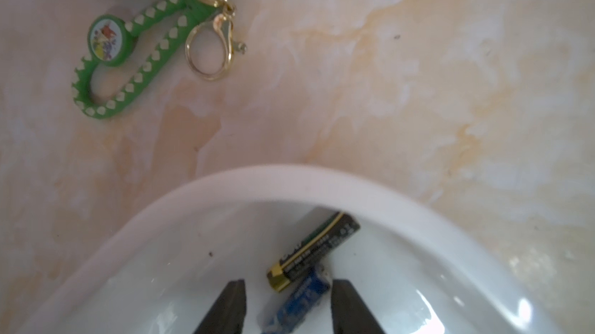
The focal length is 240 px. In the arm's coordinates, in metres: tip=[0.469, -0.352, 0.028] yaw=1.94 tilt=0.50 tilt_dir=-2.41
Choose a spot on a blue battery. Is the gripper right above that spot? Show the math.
Blue battery: pixel (292, 312)
Where the gripper would land: (288, 285)
Error right in the picture ≈ 0.002 m
Error up in the picture ≈ -0.011 m
Picture right, in the arm's axes = (cos(yaw), sin(yaw)) = (cos(1.94), sin(1.94)) = (-0.361, 0.933)
Picture up, in the arm's axes = (-sin(yaw), cos(yaw)) = (-0.933, -0.361)
Move = error right * picture right + error up * picture up = 0.002 * (-0.361, 0.933) + (-0.011) * (-0.933, -0.361) = (0.010, 0.006) m
Goal = tip + move = (0.469, -0.352) + (0.010, 0.006) = (0.479, -0.346) m
Length of the move = sqrt(0.010^2 + 0.006^2) = 0.012 m
Lined up (within 0.02 m)? 0.012 < 0.02, so yes
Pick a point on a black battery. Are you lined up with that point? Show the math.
Black battery: pixel (314, 253)
Where the gripper would land: (288, 285)
Error right in the picture ≈ 0.011 m
Error up in the picture ≈ 0.013 m
Picture right, in the arm's axes = (cos(yaw), sin(yaw)) = (cos(1.94), sin(1.94)) = (-0.361, 0.933)
Picture up, in the arm's axes = (-sin(yaw), cos(yaw)) = (-0.933, -0.361)
Move = error right * picture right + error up * picture up = 0.011 * (-0.361, 0.933) + 0.013 * (-0.933, -0.361) = (-0.016, 0.006) m
Goal = tip + move = (0.469, -0.352) + (-0.016, 0.006) = (0.453, -0.346) m
Length of the move = sqrt((-0.016)^2 + 0.006^2) = 0.017 m
Lined up (within 0.02 m)? 0.017 < 0.02, so yes
